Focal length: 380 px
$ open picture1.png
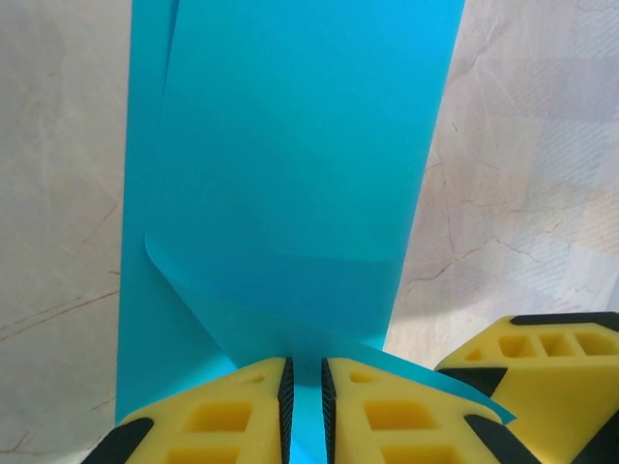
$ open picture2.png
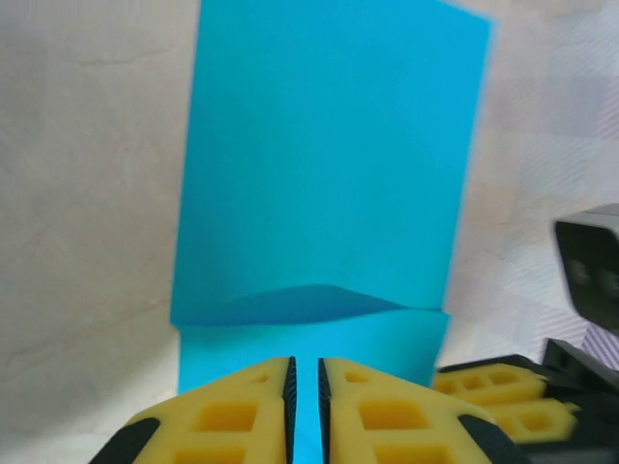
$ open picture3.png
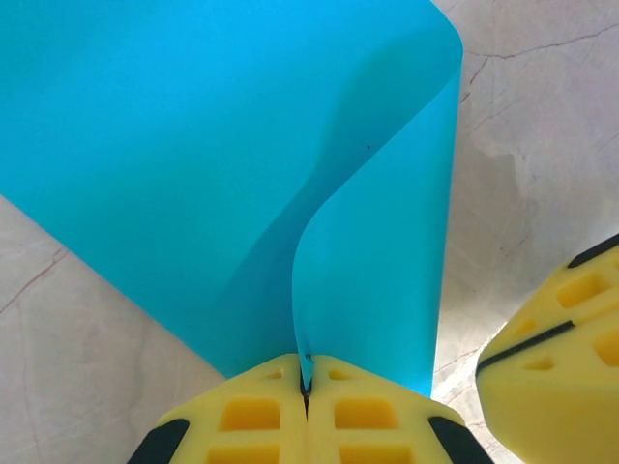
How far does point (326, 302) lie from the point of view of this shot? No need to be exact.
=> Approximately 9 cm
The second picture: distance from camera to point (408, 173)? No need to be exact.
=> Approximately 14 cm
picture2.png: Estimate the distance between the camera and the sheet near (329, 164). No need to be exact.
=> Approximately 11 cm
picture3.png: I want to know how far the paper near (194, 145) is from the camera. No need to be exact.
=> Approximately 8 cm
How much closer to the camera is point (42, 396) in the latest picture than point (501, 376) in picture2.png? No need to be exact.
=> 7 cm
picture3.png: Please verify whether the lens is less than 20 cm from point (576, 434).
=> Yes
